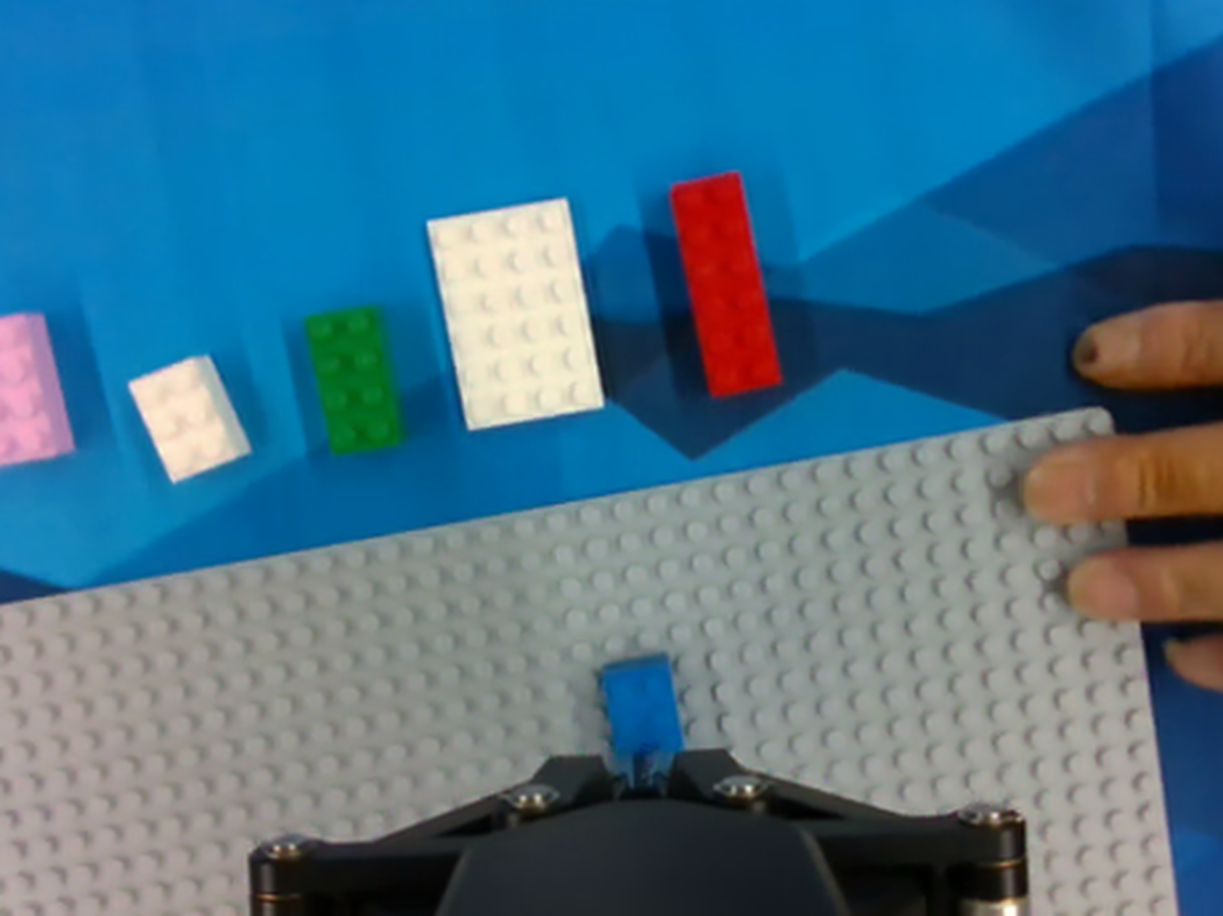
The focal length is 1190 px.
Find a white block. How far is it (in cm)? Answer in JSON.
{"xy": [508, 261], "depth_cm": 28.5}
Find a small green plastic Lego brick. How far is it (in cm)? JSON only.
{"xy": [348, 333], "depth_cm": 28.4}
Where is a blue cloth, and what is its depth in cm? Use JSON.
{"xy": [147, 150], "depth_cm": 28.7}
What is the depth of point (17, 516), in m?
0.297
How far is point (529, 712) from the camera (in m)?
0.306
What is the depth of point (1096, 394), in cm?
30.1
